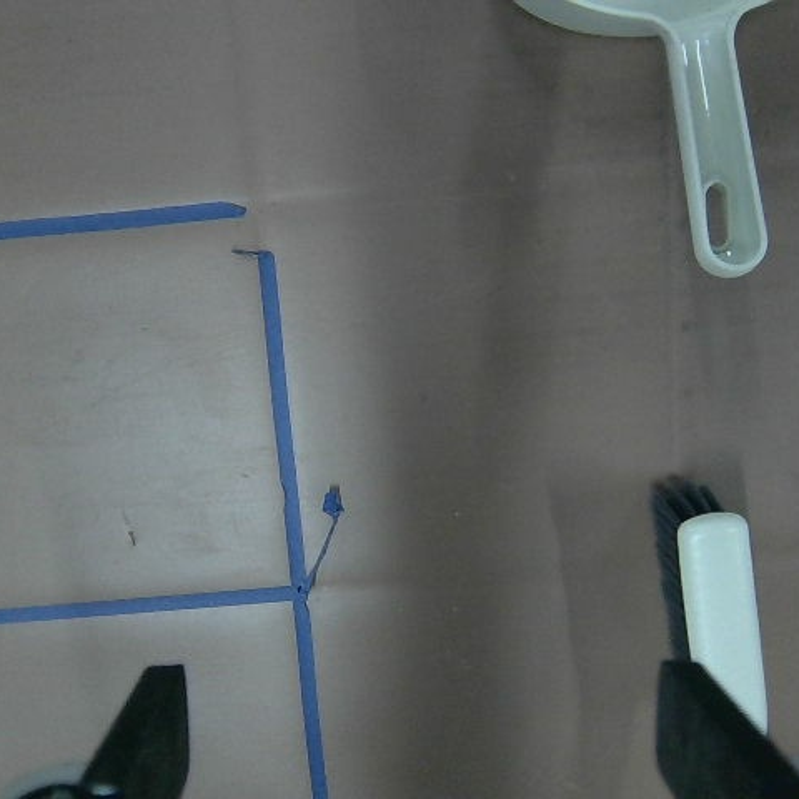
In gripper coordinates, the offset from the fingertips to the white dustpan at (694,29) is 14.5 centimetres to the right, 21.4 centimetres up and 24.3 centimetres forward.
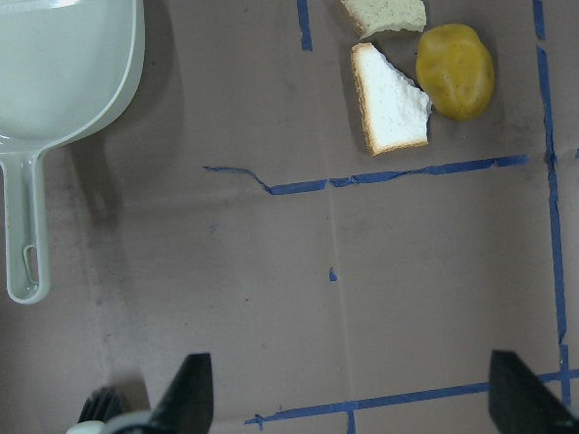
In gripper coordinates, the offset from the fingertips to the bread slice at (395,108) is 6.5 centimetres to the right, 11.4 centimetres up and 30.2 centimetres forward.
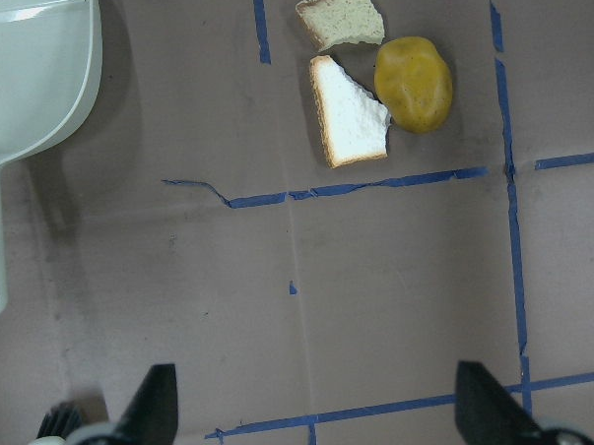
In gripper coordinates, the offset from the fingertips to the bread slice at (354,120) is 5.9 centimetres to the right, 11.1 centimetres up and 30.3 centimetres forward.
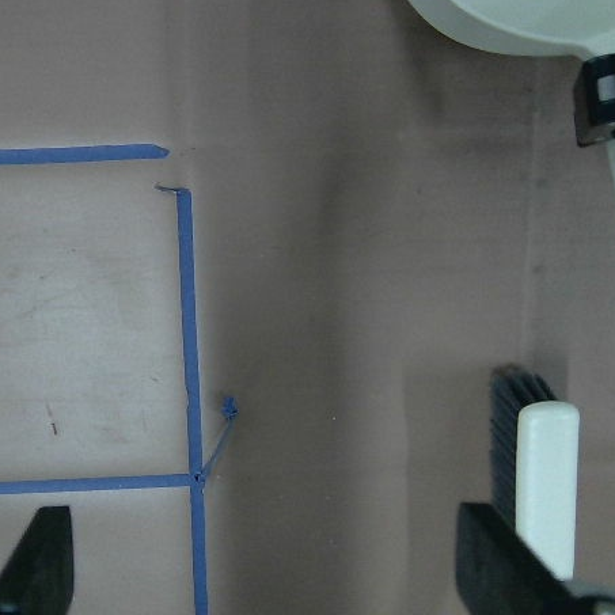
In gripper coordinates, the offset from the fingertips to the white dustpan is 21.4 centimetres to the right, 20.6 centimetres up and 26.0 centimetres forward.
